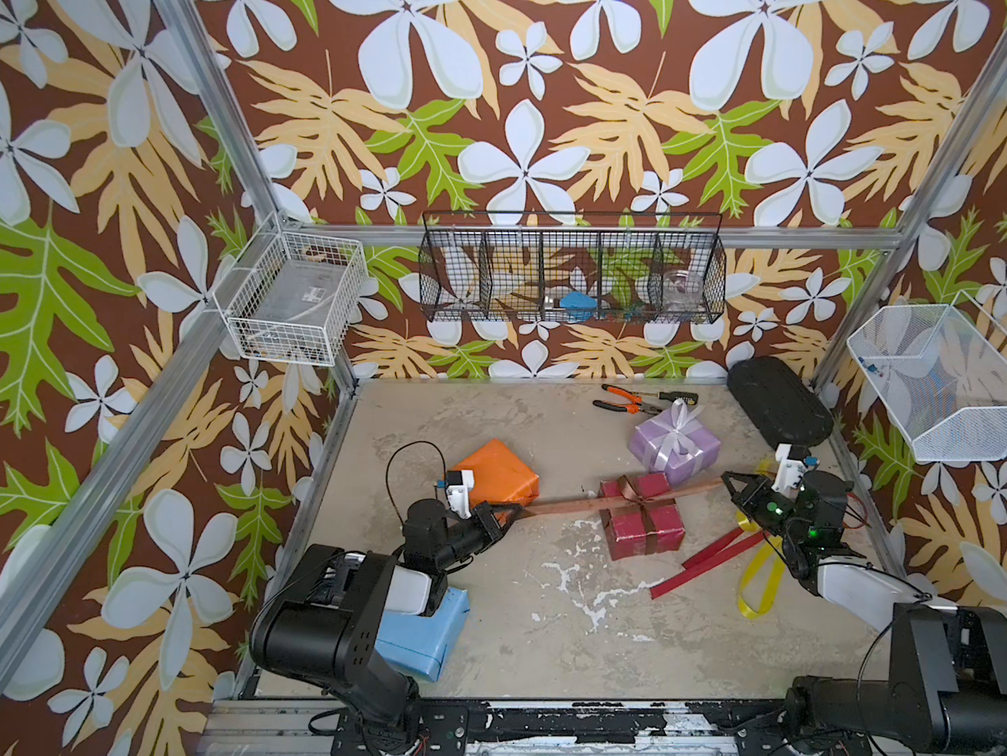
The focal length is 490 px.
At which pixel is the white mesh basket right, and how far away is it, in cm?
(960, 389), 82.6 cm
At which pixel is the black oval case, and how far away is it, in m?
(792, 416), 1.089 m
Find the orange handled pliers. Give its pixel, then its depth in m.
(637, 405), 1.161 m
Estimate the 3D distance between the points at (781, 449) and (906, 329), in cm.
40.6
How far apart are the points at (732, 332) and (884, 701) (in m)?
0.836
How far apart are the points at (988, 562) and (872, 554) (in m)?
0.195
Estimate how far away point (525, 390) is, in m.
1.231
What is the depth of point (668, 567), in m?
0.935
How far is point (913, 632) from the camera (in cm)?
45.2
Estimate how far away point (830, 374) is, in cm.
121.8
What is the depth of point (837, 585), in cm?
62.1
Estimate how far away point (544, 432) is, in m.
1.141
